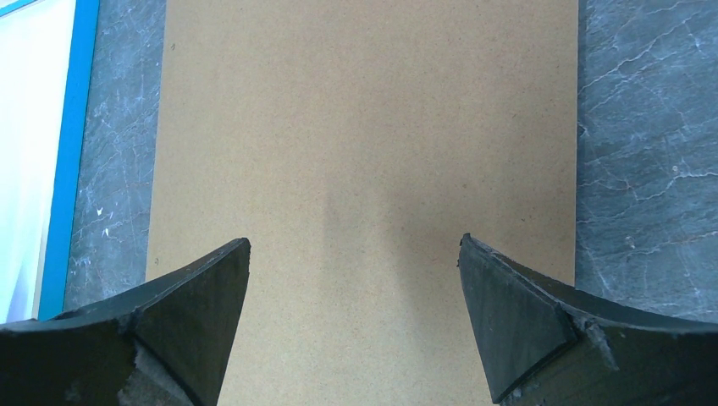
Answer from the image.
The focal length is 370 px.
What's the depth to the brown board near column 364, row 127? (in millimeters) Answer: Depth: 212 mm.
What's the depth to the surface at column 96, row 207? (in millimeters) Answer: Depth: 358 mm.
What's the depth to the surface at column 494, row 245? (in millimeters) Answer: Depth: 173 mm.
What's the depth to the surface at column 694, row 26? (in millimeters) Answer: Depth: 142 mm.
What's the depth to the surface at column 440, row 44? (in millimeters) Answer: Depth: 192 mm.
